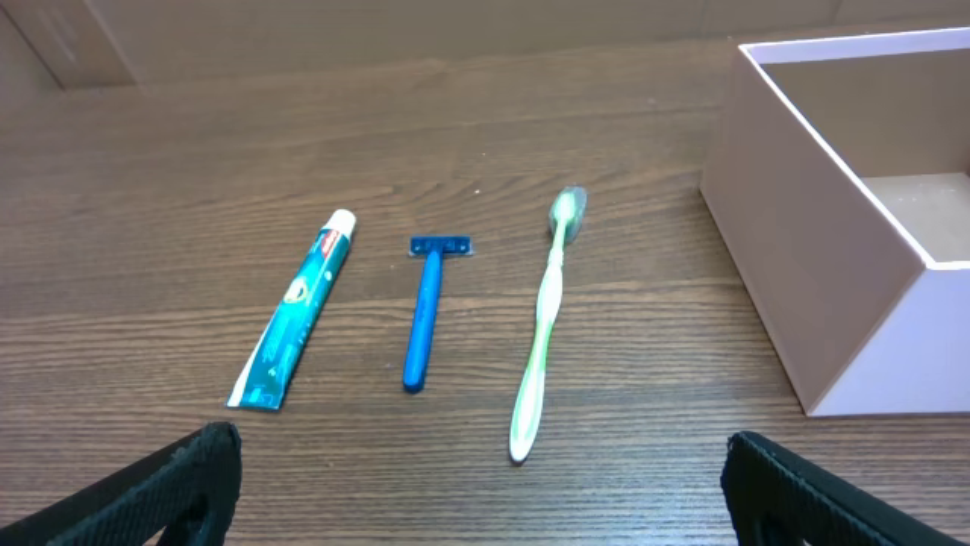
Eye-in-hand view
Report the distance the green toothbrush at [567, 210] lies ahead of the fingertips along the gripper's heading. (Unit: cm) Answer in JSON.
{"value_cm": 24.1}
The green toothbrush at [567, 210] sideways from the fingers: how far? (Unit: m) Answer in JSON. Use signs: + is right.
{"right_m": 0.053}
